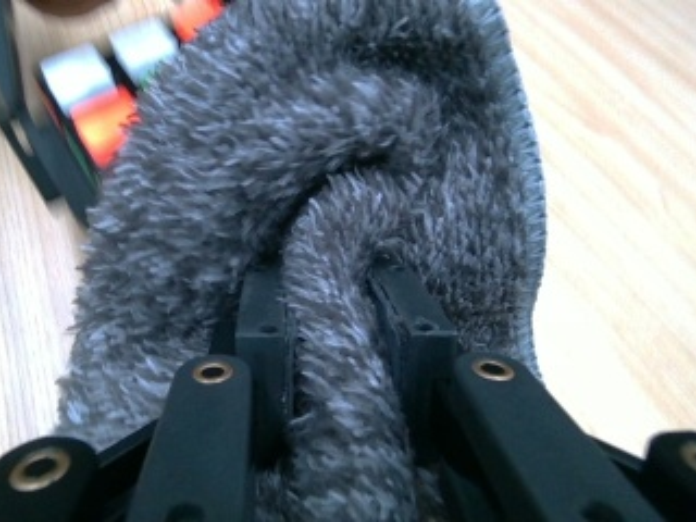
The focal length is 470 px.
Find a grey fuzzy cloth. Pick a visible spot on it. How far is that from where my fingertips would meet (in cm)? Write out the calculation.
Where the fingertips would meet: pixel (323, 297), depth ≈ 11.2 cm
Grey fuzzy cloth: pixel (329, 146), depth ≈ 8.7 cm
Ahead = object depth - fingertip depth = 8.7 - 11.2 = -2.5 cm
Right of the fingertips ≈ -0.1 cm
Down from the fingertips ≈ -3.0 cm
Straight-line distance = sqrt(ahead^2 + right^2 + down^2) = sqrt((-2.5)^2 + (-0.1)^2 + (-3.0)^2) = 3.9 cm
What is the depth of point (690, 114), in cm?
28.4
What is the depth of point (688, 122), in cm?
27.9
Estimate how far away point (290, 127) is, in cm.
8.6
